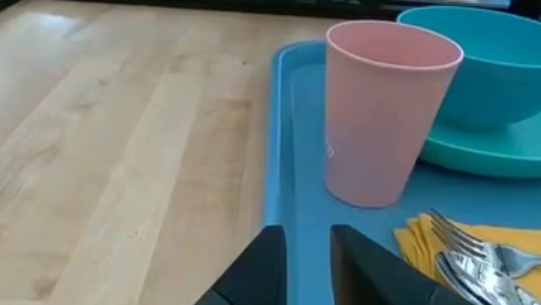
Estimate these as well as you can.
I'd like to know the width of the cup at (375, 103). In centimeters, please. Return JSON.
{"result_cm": 6.8}
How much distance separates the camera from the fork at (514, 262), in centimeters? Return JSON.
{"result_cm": 28.6}
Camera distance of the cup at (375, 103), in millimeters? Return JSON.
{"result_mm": 289}
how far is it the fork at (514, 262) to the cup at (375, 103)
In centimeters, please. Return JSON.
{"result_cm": 12.5}
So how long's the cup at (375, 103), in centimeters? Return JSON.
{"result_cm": 12.4}
